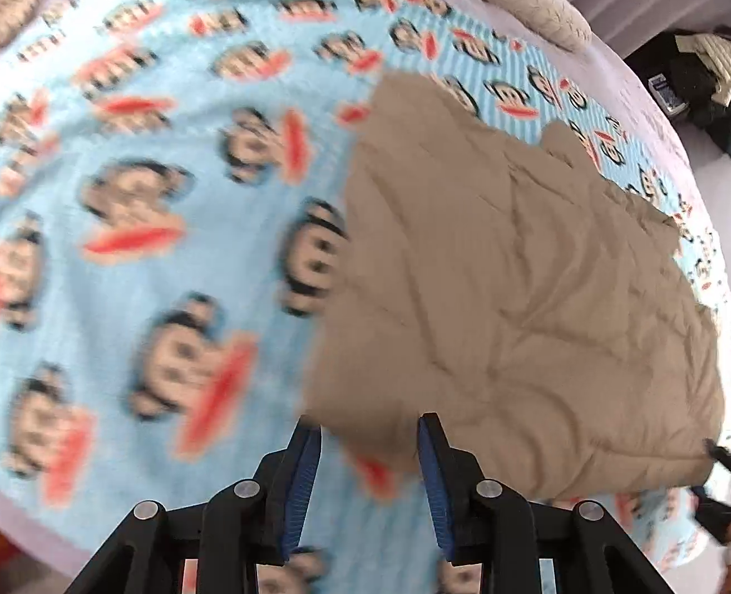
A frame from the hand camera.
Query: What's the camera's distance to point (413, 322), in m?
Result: About 0.186 m
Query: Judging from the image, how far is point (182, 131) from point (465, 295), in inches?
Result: About 9.1 in
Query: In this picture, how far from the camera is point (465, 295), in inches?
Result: About 7.9 in
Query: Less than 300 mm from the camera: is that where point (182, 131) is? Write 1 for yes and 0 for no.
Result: 1
